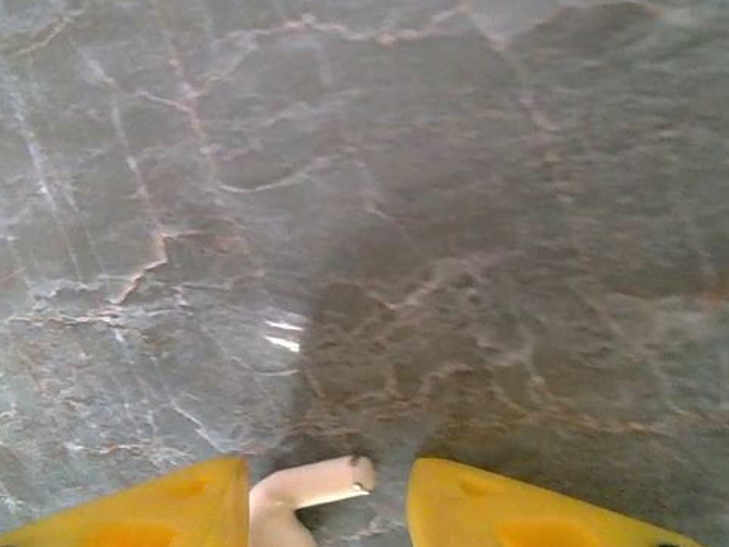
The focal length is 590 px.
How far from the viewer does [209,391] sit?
4.04 inches

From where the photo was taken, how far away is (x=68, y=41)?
86 mm

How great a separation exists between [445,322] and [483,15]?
0.039 metres

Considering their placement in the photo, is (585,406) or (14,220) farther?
(14,220)

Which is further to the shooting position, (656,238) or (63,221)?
(63,221)

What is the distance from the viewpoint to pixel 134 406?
0.112 m

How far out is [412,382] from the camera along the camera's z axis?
0.086m

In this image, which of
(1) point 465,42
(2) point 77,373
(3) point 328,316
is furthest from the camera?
(2) point 77,373

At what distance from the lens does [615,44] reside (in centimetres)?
6.1

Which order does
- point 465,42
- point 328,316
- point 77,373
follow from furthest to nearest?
point 77,373 → point 328,316 → point 465,42

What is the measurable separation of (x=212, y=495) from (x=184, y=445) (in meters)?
0.038

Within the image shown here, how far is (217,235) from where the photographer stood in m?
0.089

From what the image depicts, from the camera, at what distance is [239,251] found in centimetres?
8.9

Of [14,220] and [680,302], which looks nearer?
[680,302]

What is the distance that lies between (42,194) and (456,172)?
73 mm

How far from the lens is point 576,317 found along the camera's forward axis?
2.91 inches

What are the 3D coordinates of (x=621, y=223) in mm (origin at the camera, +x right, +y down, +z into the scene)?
(29, -6, 68)

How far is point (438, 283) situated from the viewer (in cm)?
7.9

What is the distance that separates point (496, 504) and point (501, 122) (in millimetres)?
47

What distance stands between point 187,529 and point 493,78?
6.3cm

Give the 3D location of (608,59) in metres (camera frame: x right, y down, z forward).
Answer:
(0.025, -0.022, 0.062)

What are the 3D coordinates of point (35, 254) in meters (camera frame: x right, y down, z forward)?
(-0.062, -0.004, 0.107)
